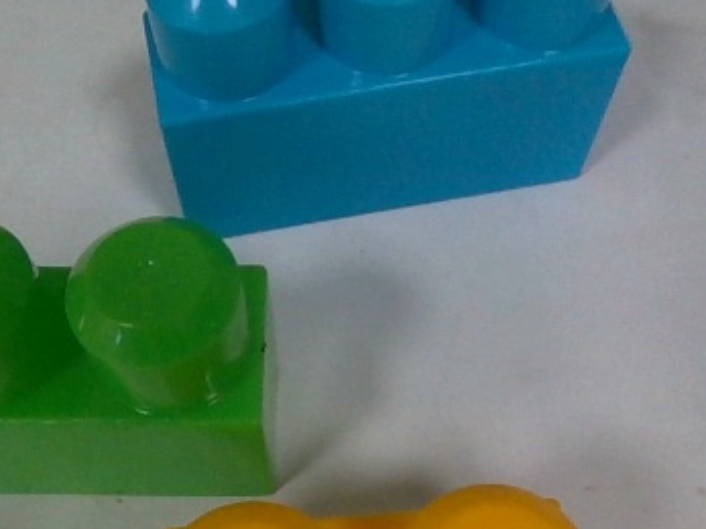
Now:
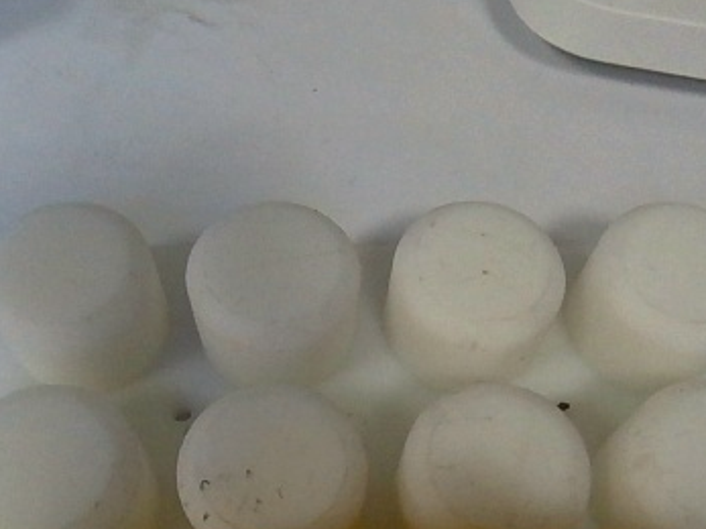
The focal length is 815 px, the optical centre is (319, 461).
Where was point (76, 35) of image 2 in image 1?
[680, 123]
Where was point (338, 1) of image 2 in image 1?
out of view
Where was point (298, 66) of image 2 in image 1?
out of view
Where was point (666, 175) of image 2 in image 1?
out of view
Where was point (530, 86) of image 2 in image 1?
out of view
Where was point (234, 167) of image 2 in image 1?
out of view
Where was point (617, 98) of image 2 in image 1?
out of view
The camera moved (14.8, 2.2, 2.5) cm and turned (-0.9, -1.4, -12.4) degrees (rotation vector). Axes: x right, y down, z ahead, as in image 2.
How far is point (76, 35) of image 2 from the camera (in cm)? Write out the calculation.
In image 1: (680, 123)
Lens distortion: small
With the camera's turn undone = (680, 123) rotated by (0.9, 1.4, 12.4) degrees = (773, 193)
Parallax in x = 773 - 76 = 697 px
Pixels from centre = 773 - 319 = 454 px
Depth = (focal length × move right - pixels from centre × move ahead) / parallax = (815 × 14.8 - 454 × 2.5) / 697 = (12062 - 1135) / 697 = 10927 / 697 = 15.7 cm
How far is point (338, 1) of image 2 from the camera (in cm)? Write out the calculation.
In image 1: out of view, so can't triangulate
Depth ≈ 16.1 cm
